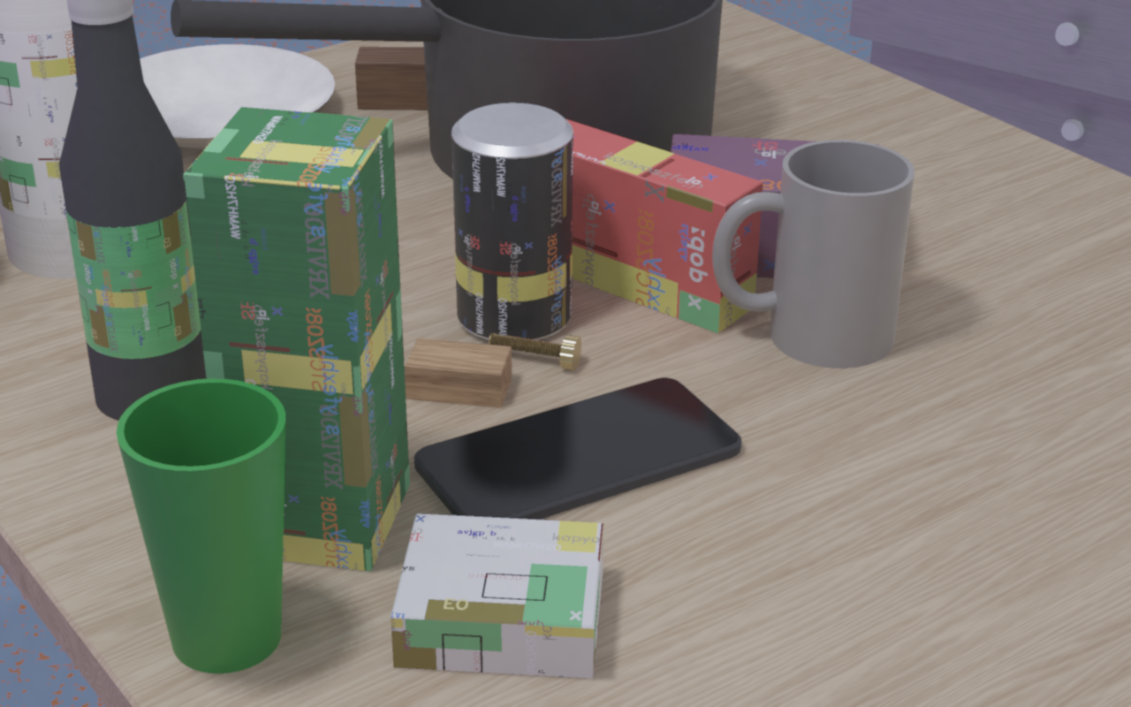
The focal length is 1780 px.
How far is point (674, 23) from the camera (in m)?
1.256
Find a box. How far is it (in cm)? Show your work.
Location: (499, 596)
Endpoints: (397, 589), (599, 601)
Size in the image = √((599 - 397)² + (601 - 589)²) = 202 px
True size ≈ 8.7 cm
Distance = focal length × true size / size in the image = 1780 × 8.7 / 202 = 76.7 cm
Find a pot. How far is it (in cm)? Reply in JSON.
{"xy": [508, 68], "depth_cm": 111.1}
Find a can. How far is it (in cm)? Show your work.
Location: (513, 220)
Endpoints: (512, 103), (512, 335)
Size in the image = 335 - 103 = 232 px
True size ≈ 12.8 cm
Distance = focal length × true size / size in the image = 1780 × 12.8 / 232 = 98.2 cm
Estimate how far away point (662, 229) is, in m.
1.010
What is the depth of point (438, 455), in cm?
89.7
